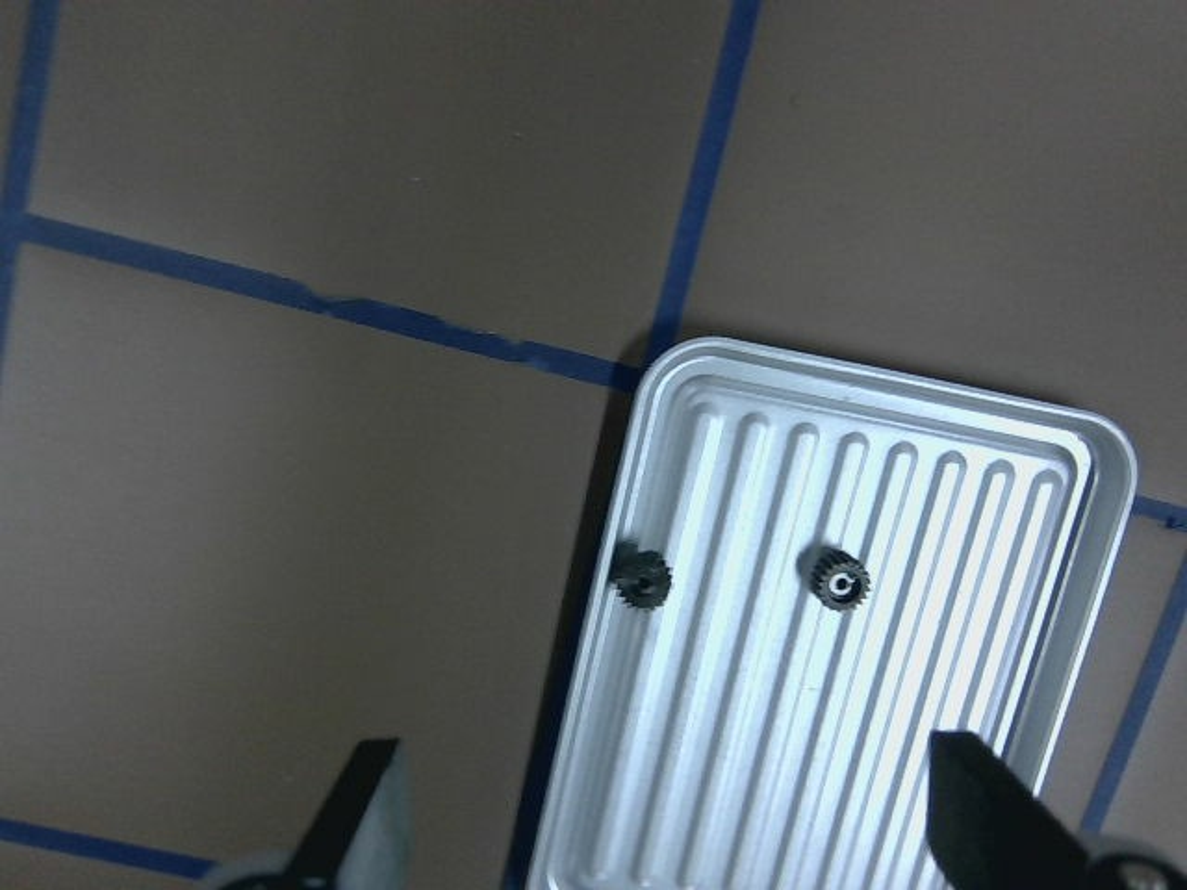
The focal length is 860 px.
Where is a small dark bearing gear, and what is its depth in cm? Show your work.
Position in the image: (640, 573)
Endpoints: (613, 571), (670, 585)
Size in the image = sqrt((670 - 613)**2 + (585 - 571)**2) = 59 px
Actual size ~ 2.3 cm
Depth = focal length * actual size / size in the image = 860 * 2.3 / 59 = 33.5 cm
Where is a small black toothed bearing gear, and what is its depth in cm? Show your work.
Position in the image: (839, 575)
Endpoints: (815, 568), (865, 596)
Size in the image = sqrt((865 - 815)**2 + (596 - 568)**2) = 57 px
Actual size ~ 2.2 cm
Depth = focal length * actual size / size in the image = 860 * 2.2 / 57 = 33.2 cm
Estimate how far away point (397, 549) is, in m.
0.34
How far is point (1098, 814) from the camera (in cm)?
37.6
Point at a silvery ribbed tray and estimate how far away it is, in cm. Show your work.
Position in the image: (744, 746)
Endpoints: (590, 603), (1065, 707)
Size in the image = sqrt((1065 - 590)**2 + (707 - 603)**2) = 486 px
Actual size ~ 20.3 cm
Depth = focal length * actual size / size in the image = 860 * 20.3 / 486 = 35.9 cm
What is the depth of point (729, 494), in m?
0.34
